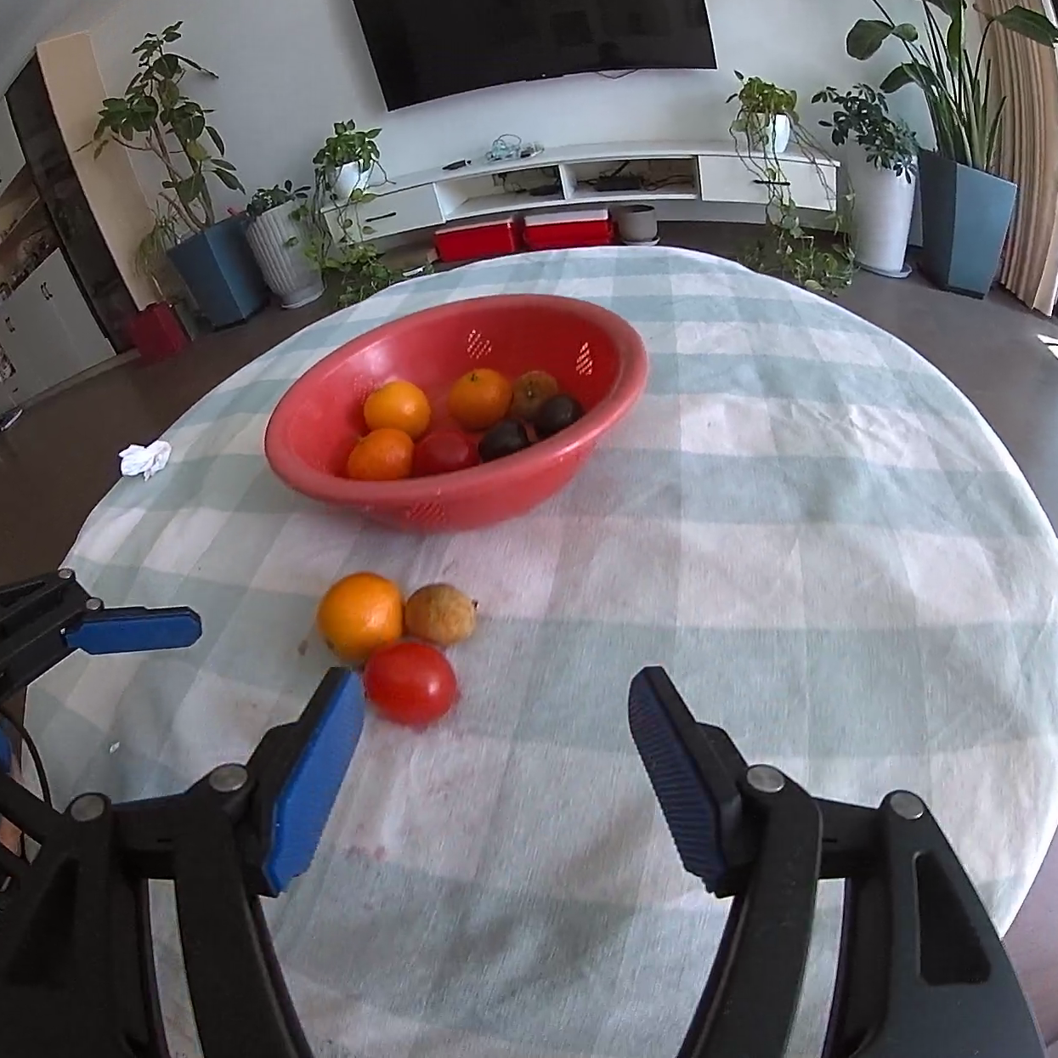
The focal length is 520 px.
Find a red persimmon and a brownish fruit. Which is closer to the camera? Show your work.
Red persimmon: pixel (410, 682), depth: about 17.7 cm
Brownish fruit: pixel (439, 614), depth: about 19.8 cm
Compare the depths: 17.7 < 19.8
Closer to the camera: red persimmon
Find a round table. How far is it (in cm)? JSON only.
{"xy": [833, 549], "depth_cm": 19.6}
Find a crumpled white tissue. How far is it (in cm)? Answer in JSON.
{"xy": [146, 460], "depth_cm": 36.7}
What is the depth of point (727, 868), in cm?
6.1
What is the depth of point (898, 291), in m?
1.285
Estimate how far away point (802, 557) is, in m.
0.198
